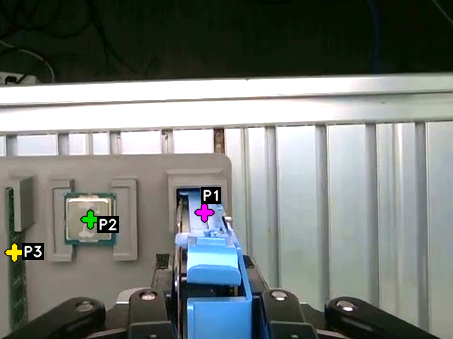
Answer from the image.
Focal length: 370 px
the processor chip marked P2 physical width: 3.6 cm
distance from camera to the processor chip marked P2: 26.4 cm
